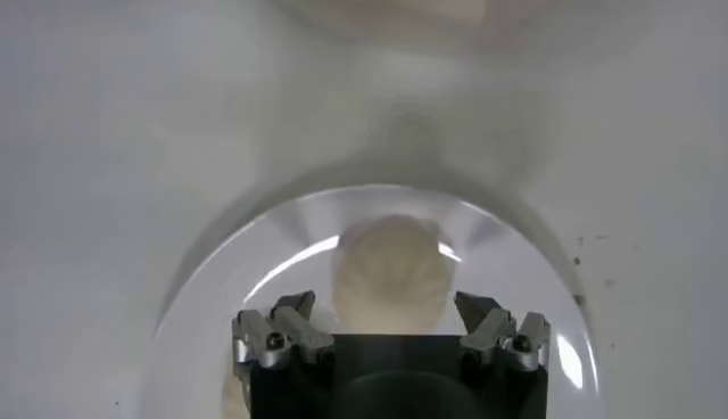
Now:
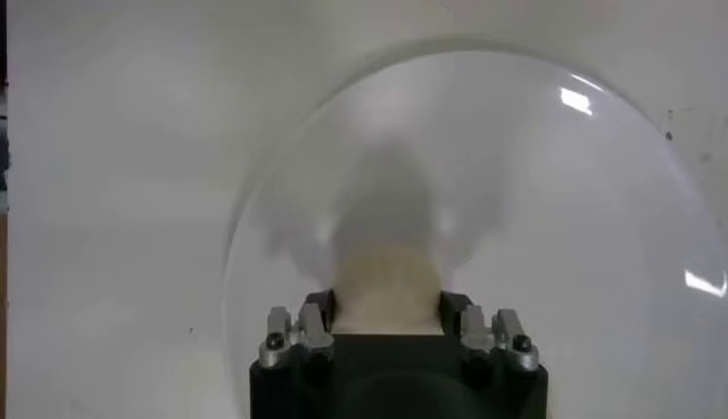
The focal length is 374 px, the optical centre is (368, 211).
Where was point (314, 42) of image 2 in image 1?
[251, 147]
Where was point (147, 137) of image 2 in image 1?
[90, 223]
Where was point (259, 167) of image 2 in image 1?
[190, 260]
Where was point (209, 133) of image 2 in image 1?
[147, 224]
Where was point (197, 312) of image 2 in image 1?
[122, 386]
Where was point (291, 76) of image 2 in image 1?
[227, 178]
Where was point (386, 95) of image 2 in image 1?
[307, 210]
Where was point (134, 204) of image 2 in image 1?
[73, 283]
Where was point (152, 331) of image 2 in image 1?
[79, 400]
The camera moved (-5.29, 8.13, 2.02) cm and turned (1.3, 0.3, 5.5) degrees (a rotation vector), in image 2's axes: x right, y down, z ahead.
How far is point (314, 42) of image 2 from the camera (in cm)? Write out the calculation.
Match in image 1: (251, 147)
Lens distortion: small
With the camera's turn undone = (251, 147) rotated by (-1.3, -0.3, -5.5) degrees = (244, 167)
Parallax in y = 167 - 42 = 125 px
Pixels from centre = 167 - 211 = -44 px
Depth = (focal length · move down - pixels from centre · move ahead) / parallax = (374 · 8.13 - (-44) · 2.02) / 125 = (3040.62 - (-88.88)) / 125 = 3129.5 / 125 = 25.0 cm
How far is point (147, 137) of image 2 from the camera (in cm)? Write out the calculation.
Match in image 1: (90, 223)
Lens distortion: small
With the camera's turn undone = (90, 223) rotated by (-1.3, -0.3, -5.5) degrees = (89, 258)
Parallax in y = 258 - 137 = 121 px
Pixels from centre = 258 - 211 = 47 px
Depth = (focal length · move down - pixels from centre · move ahead) / parallax = (374 · 8.13 - 47 · 2.02) / 121 = (3040.62 - 94.94) / 121 = 2945.68 / 121 = 24.3 cm
